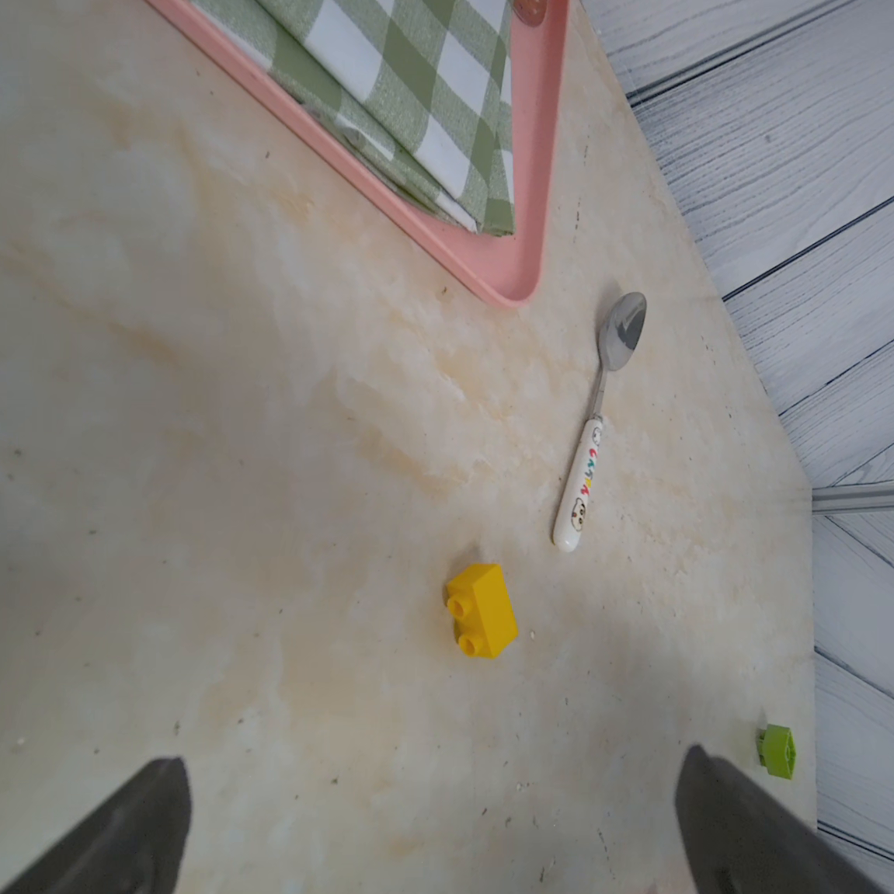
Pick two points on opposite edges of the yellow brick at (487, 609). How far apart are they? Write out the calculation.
Physical size ≈ 2.5 cm
Opposite edges: (454, 619), (511, 603)
Size in pixels = sqrt((511 - 454)^2 + (619 - 603)^2) = 59 px
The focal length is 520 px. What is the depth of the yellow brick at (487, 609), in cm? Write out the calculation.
Depth = focal length * physical size / size in pixels = 520 * 2.5 / 59 = 22.0 cm
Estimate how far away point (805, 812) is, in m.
0.621
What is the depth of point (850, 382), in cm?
62.6
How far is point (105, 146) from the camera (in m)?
0.140
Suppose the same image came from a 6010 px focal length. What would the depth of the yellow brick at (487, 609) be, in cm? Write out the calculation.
Depth = focal length * physical size / size in pixels = 6010 * 2.5 / 59 = 254.7 cm
